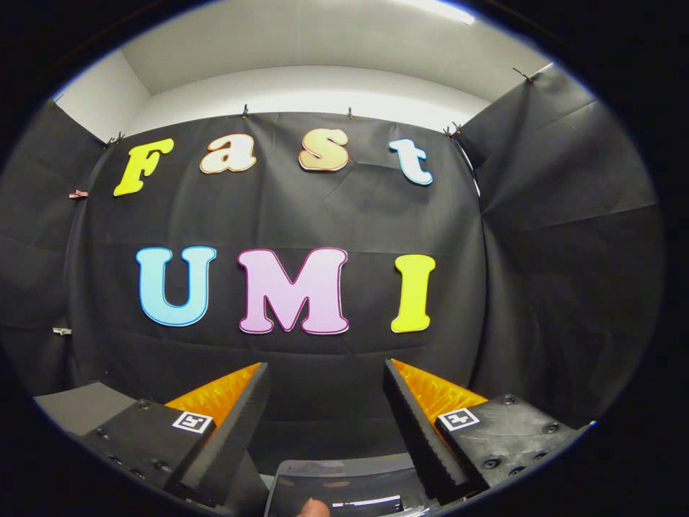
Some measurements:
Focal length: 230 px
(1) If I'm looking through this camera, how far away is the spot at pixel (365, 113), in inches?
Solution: 39.1 inches.
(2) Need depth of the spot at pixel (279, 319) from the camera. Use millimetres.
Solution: 674 millimetres.
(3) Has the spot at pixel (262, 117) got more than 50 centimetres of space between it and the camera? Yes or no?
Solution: Yes.
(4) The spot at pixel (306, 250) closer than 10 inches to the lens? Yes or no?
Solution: No.
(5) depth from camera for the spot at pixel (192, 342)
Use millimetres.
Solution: 595 millimetres.
